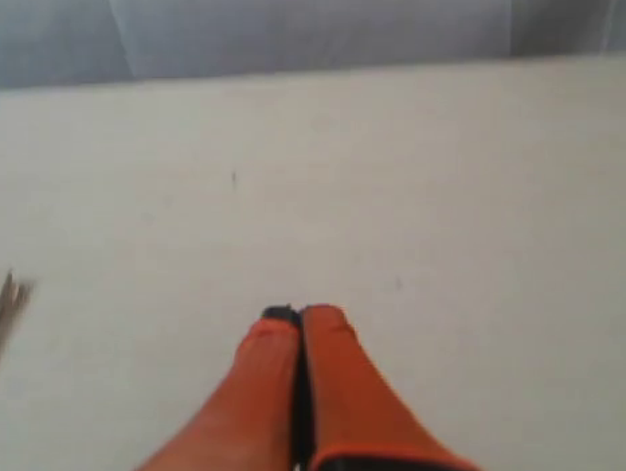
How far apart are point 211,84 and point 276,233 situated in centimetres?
25.5

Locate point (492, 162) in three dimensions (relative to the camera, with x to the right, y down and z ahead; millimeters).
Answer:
(151, -62, 557)

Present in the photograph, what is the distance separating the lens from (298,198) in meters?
0.538

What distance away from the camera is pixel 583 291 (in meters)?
0.446

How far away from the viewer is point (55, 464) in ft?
1.254

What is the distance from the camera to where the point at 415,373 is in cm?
40.8

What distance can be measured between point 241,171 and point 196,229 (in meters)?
0.079

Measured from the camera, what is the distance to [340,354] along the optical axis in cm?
9.9

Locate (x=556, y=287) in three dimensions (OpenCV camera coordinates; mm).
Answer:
(162, 34, 450)

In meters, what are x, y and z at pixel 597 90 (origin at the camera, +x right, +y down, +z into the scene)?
(0.270, -0.138, 0.627)

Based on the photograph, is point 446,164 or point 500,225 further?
point 446,164

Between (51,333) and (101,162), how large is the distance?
196 millimetres

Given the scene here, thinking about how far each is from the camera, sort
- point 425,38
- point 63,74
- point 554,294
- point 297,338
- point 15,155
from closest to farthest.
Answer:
point 297,338 < point 554,294 < point 15,155 < point 425,38 < point 63,74

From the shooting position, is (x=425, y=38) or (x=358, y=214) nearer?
(x=358, y=214)

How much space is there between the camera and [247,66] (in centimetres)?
81.1

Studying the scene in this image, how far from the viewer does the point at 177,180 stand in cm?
56.8

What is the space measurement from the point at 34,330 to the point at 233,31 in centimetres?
45.7

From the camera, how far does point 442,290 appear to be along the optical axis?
0.455 metres

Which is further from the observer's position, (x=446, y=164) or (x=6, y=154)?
(x=6, y=154)

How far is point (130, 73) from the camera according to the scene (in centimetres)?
83.2

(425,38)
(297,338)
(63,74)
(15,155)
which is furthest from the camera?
(63,74)

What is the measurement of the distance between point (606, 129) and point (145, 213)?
402 mm

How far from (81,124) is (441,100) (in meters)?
0.355
